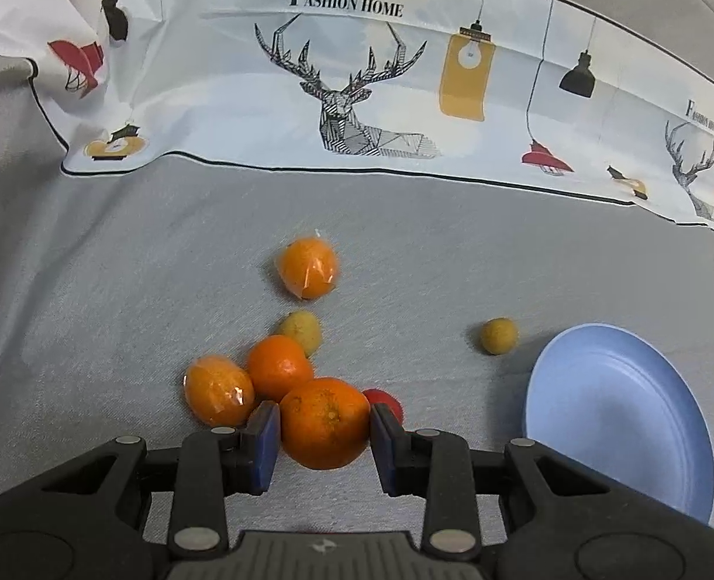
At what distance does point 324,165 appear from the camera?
38.4 centimetres

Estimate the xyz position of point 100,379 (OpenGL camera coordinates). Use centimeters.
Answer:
(-14.8, -5.1, -21.6)

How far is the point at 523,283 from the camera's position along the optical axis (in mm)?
348

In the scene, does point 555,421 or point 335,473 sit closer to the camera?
point 335,473

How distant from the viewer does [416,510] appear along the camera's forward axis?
0.22 m

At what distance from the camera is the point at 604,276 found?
1.247 feet

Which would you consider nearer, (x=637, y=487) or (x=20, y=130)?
(x=20, y=130)

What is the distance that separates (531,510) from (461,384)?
8.36 inches

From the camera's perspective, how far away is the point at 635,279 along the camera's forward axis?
389mm

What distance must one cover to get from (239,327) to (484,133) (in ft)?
1.26

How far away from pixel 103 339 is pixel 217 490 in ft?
0.67

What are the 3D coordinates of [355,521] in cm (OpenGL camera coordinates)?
(0.1, -12.2, -20.6)

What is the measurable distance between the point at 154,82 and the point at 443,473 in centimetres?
47.8

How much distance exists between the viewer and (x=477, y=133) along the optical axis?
1.578 feet

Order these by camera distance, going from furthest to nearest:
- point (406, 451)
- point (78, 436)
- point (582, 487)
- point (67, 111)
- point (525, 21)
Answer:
point (525, 21) → point (67, 111) → point (78, 436) → point (406, 451) → point (582, 487)

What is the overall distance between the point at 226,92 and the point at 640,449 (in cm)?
51.3

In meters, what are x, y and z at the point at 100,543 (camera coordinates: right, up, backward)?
(-0.039, -0.039, -0.050)

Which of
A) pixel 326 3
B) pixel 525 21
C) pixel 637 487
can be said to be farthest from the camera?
pixel 525 21

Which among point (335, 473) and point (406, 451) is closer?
point (406, 451)

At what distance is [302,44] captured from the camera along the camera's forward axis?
0.42 metres

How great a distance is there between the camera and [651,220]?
0.47 metres

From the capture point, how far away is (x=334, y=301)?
0.968 ft

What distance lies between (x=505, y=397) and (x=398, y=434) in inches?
7.55
